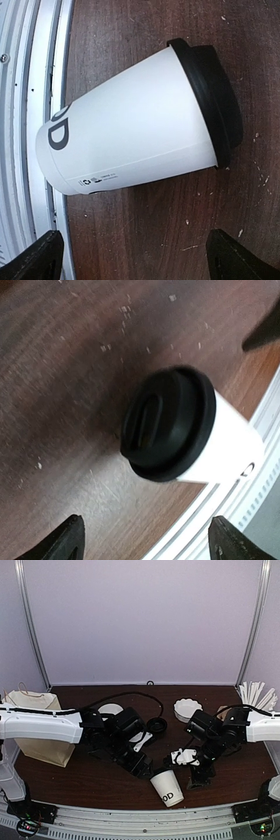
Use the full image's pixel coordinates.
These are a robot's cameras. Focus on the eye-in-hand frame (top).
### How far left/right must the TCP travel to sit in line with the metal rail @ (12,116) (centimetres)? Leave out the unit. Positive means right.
-12.5

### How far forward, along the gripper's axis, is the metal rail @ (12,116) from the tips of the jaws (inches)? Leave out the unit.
4.4

